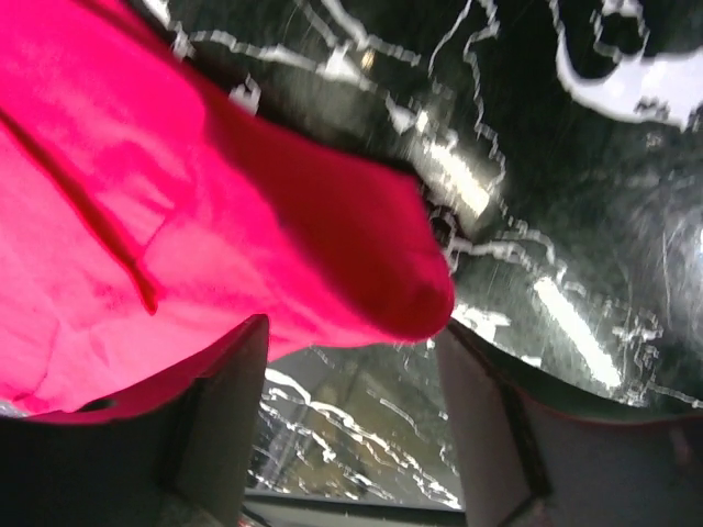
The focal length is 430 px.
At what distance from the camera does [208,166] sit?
0.393 feet

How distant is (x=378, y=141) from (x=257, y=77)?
1.48 inches

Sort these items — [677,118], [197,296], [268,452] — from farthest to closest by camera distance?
[268,452] → [197,296] → [677,118]

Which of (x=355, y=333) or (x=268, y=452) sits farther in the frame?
(x=268, y=452)

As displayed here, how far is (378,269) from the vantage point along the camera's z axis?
12.6 centimetres

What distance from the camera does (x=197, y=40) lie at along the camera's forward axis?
0.116m

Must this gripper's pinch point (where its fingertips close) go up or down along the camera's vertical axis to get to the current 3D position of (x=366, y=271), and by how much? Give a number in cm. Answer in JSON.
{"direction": "up", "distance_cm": 1.8}

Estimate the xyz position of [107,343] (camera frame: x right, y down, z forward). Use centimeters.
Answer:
(-14.6, 4.4, 25.0)

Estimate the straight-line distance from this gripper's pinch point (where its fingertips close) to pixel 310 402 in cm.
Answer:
13.0

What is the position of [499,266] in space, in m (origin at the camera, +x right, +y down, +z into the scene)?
(0.046, -0.001, 0.137)

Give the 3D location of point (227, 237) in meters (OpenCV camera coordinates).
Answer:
(-0.040, -0.010, 0.135)

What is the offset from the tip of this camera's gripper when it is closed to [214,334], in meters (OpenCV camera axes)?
(-0.063, 0.011, 0.048)

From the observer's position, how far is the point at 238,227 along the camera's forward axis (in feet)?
0.418

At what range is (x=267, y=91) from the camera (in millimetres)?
120

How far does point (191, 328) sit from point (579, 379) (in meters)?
0.168

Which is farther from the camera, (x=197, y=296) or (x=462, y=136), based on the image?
(x=197, y=296)

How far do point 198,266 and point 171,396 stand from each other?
0.094m

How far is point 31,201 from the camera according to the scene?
0.584 feet

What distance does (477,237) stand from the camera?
0.432 ft

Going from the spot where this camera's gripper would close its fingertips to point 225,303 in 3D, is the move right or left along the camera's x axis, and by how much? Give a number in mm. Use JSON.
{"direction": "left", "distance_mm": 51}

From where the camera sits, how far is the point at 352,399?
0.782 ft

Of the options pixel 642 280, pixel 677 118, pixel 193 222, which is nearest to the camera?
pixel 677 118

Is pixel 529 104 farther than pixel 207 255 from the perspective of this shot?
No

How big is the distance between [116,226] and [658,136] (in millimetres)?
182

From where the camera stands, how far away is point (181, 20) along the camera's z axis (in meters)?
0.113

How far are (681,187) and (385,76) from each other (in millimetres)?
76
